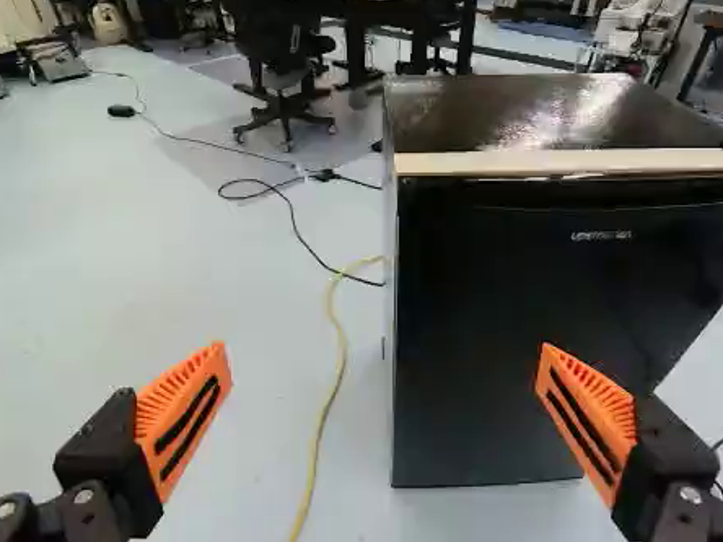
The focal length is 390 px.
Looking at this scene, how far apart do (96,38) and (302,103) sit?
4.02 meters

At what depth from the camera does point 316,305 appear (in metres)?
1.39

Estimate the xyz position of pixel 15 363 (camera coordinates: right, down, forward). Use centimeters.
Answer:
(-106.9, 28.8, 124.9)

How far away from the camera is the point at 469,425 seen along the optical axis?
0.72 metres

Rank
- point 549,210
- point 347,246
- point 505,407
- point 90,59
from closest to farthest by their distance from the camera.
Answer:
point 549,210 → point 505,407 → point 347,246 → point 90,59

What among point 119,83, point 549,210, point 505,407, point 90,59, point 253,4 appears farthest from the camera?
point 90,59

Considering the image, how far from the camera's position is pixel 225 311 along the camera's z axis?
1.38 m

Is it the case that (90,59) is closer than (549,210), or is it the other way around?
(549,210)

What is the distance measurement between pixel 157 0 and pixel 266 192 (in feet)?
14.57

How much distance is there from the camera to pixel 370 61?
3899 millimetres

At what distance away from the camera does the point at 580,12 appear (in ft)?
15.67

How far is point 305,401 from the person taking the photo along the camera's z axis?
43.26 inches

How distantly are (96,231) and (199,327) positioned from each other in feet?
2.88

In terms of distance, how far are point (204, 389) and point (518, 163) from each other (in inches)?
15.94

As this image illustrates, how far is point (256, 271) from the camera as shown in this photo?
60.77 inches

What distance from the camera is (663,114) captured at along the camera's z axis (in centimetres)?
53.7

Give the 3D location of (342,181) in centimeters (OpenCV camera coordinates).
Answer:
(-9.6, -47.7, 208.7)

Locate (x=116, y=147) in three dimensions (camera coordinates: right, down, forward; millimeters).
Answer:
(-1529, -774, 2513)

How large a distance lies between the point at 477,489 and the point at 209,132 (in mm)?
2611

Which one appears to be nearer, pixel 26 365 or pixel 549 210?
pixel 549 210

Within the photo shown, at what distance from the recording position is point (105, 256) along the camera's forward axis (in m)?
1.66

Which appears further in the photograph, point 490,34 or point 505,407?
point 490,34

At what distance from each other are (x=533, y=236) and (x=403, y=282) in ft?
0.54
